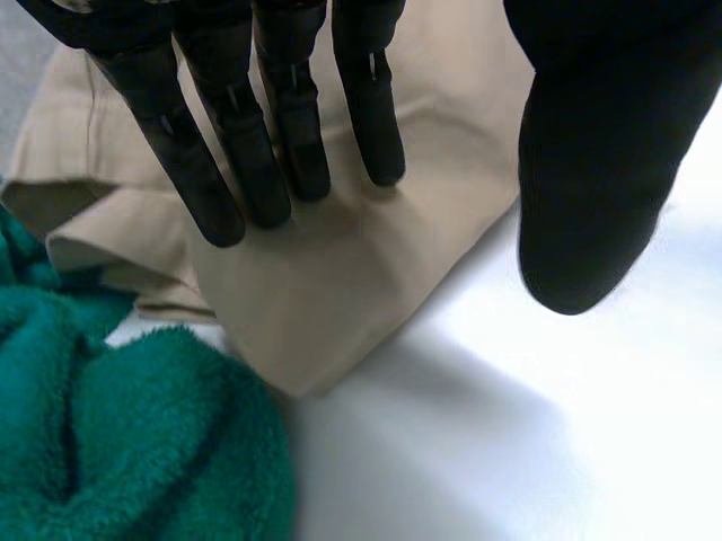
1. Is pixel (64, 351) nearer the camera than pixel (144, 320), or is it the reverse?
pixel (64, 351)
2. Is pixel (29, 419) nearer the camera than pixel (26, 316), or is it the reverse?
pixel (29, 419)
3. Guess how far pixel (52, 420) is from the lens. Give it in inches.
5.6
